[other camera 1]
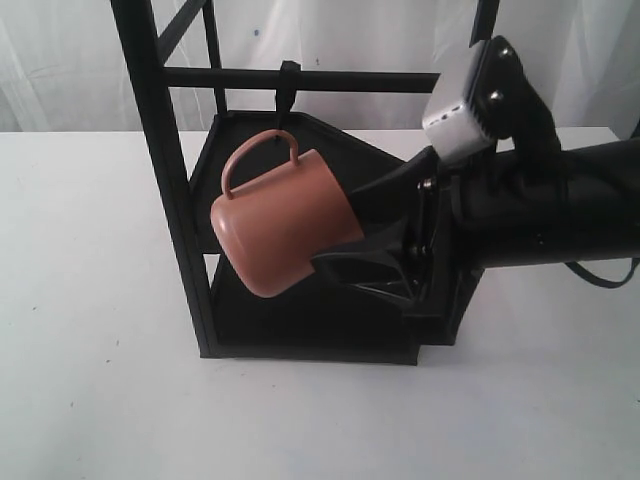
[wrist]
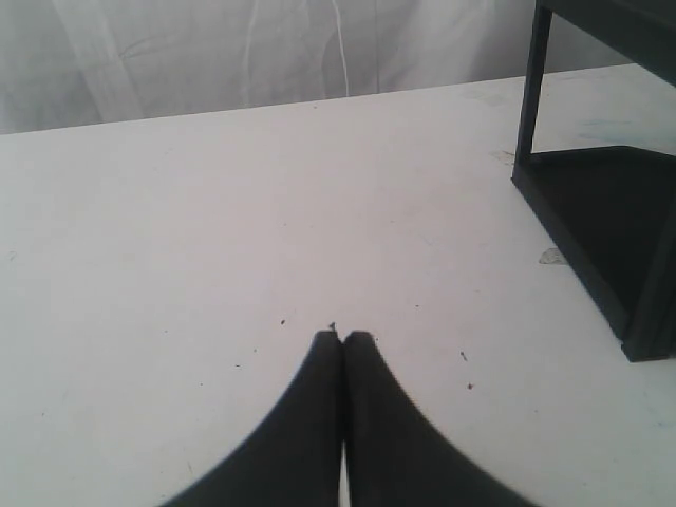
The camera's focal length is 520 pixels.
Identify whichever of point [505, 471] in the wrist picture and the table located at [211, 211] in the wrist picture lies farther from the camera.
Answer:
The table located at [211, 211] in the wrist picture is more distant.
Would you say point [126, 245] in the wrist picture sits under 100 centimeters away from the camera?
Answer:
Yes
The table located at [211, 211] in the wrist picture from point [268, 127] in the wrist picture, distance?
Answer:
It comes to 22 centimeters.
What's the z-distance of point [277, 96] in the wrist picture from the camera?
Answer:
About 84 centimeters.
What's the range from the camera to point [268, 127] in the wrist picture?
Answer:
Around 71 centimeters.
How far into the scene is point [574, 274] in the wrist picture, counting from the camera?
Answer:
About 42 centimeters.
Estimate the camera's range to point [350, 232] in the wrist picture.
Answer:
Close to 49 centimeters.
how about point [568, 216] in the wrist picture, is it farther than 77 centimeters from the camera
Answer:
No
